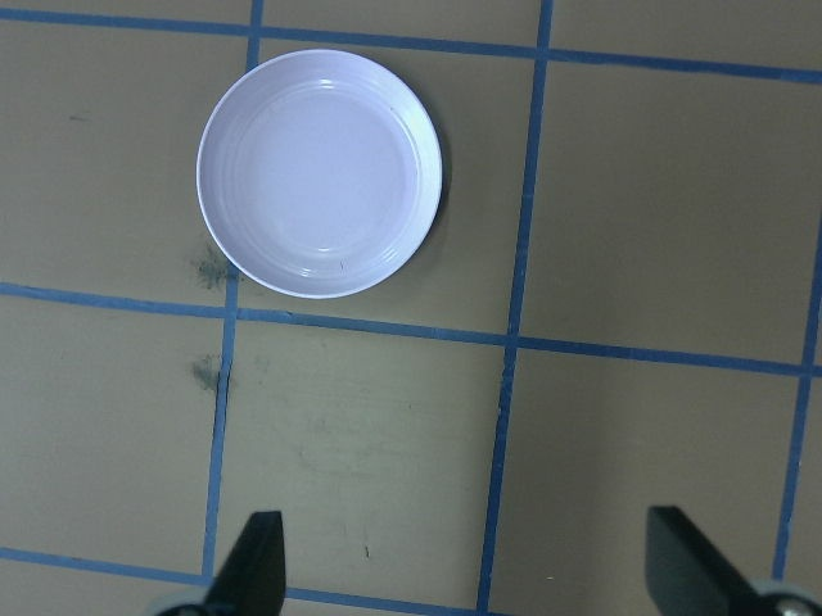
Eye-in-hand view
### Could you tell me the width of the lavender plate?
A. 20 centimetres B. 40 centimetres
A

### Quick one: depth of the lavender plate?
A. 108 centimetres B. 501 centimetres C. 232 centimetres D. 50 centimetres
D

